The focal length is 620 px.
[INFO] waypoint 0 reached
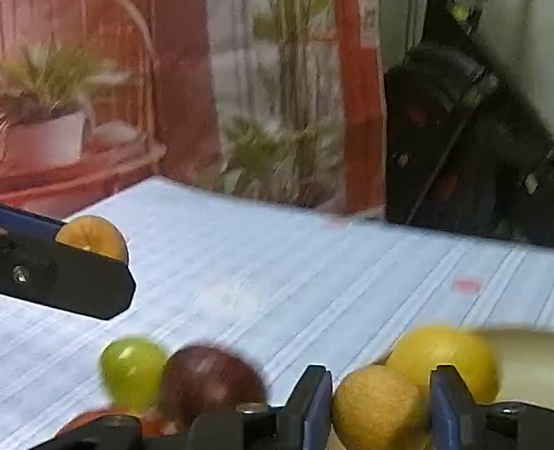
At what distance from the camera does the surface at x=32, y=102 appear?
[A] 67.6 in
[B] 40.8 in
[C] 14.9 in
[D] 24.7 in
B

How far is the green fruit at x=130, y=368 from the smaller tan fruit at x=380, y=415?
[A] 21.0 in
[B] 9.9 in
B

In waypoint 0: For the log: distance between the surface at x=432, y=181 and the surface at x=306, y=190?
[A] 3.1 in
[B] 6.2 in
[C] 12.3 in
C

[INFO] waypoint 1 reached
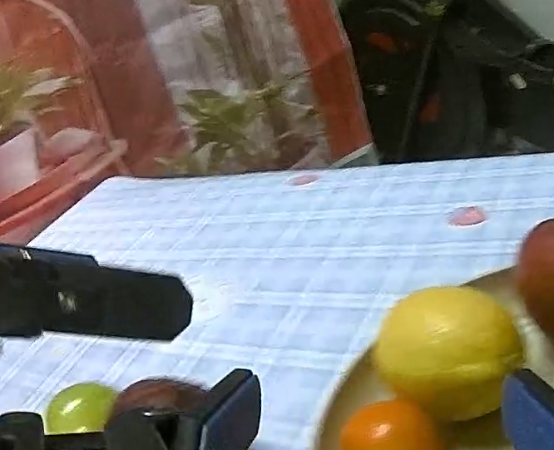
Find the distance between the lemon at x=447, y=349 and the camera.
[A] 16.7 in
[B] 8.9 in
B

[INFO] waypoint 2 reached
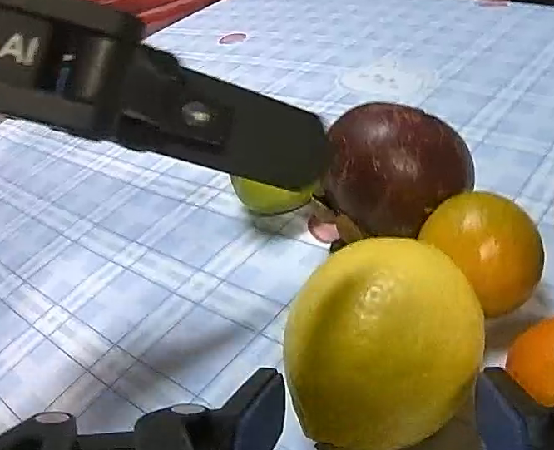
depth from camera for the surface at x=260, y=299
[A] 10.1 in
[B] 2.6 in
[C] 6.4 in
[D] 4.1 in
A

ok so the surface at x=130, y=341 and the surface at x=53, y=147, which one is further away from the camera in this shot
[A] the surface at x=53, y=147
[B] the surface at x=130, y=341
A

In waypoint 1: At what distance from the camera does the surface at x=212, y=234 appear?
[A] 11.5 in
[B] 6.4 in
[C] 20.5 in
C

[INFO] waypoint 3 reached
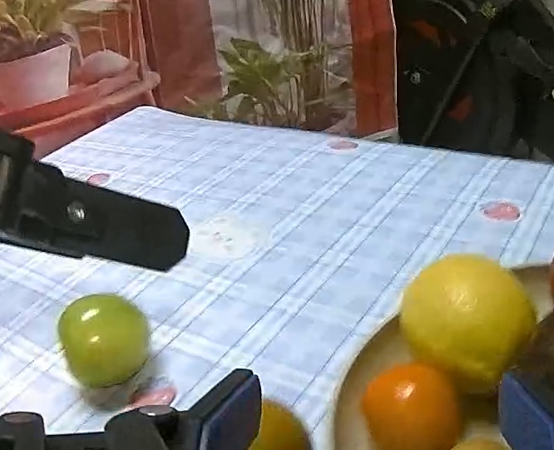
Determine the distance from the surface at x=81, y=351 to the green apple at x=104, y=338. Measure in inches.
0.5 in

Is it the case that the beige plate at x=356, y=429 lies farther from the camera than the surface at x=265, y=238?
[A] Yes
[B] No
B

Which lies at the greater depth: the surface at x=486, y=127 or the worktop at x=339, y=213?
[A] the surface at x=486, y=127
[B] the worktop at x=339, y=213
A

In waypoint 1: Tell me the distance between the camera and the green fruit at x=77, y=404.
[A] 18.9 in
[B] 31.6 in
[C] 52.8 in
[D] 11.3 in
D

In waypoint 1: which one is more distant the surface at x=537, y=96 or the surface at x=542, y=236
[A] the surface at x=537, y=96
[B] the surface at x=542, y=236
A

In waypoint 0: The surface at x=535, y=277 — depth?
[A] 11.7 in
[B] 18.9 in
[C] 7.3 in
B

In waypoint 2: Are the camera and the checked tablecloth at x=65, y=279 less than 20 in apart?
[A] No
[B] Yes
B

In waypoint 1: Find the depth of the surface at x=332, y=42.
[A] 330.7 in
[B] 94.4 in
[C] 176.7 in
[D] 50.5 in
D

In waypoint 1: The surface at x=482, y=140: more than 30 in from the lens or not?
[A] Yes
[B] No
A

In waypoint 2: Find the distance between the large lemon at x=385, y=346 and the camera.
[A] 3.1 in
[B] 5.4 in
B

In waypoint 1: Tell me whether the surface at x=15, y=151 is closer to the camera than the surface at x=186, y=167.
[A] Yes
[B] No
A

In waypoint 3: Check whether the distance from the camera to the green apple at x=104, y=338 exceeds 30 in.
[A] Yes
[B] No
B

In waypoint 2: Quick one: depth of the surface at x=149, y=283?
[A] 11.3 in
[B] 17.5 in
A

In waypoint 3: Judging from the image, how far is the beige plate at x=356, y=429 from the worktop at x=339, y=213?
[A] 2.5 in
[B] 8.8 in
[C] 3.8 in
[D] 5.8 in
B

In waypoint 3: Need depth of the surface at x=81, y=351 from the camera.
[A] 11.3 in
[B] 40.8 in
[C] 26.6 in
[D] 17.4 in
A

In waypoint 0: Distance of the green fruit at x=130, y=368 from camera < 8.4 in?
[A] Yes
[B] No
B

